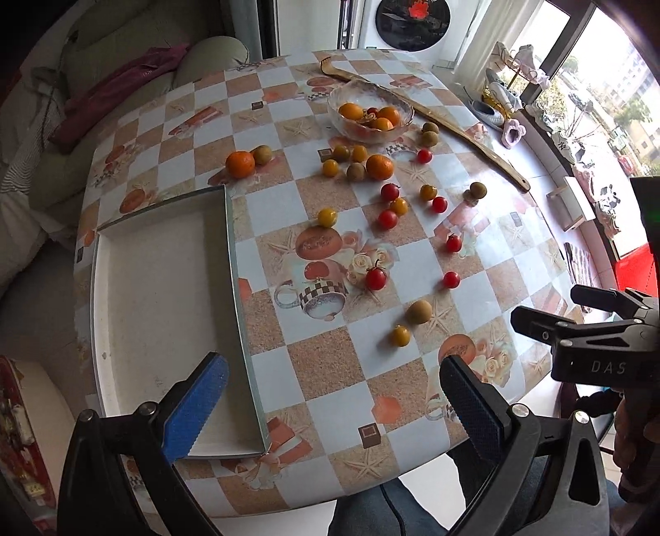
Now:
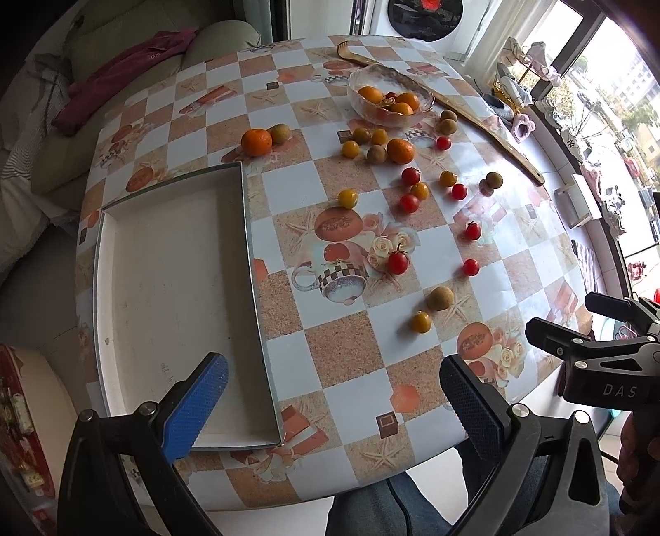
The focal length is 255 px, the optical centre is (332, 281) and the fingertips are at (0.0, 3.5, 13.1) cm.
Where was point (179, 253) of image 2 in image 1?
[169, 273]
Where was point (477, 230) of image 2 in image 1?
[457, 242]
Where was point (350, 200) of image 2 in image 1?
[328, 219]
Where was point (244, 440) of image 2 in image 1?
[233, 449]
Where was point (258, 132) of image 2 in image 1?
[241, 154]
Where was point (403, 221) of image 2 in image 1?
[382, 237]
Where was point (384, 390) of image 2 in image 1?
[365, 402]
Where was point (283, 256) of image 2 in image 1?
[265, 275]
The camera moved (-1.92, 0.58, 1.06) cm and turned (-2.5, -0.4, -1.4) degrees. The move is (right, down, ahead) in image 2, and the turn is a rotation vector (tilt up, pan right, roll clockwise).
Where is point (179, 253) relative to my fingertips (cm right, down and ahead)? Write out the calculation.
Match in image 1: (169, 273)
Lens distortion: too large to triangulate
Depth ≈ 24.8 cm
Right of the camera ≈ -17.2 cm
Down from the camera ≈ -3.2 cm
Offset = (right, down, depth) − fingertips = (-17.2, -3.2, 24.8) − (0.0, 3.5, 13.1) = (-17.2, -6.7, 11.7) cm
Between the fingers? no
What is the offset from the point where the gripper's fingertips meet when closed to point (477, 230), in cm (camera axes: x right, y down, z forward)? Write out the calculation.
Match in image 1: (457, 242)
Lens distortion: too large to triangulate
Depth ≈ 26.7 cm
Right of the camera ≈ 17.4 cm
Down from the camera ≈ -6.2 cm
Offset = (right, down, depth) − fingertips = (17.4, -6.2, 26.7) − (0.0, 3.5, 13.1) = (17.4, -9.7, 13.6) cm
Between the fingers? no
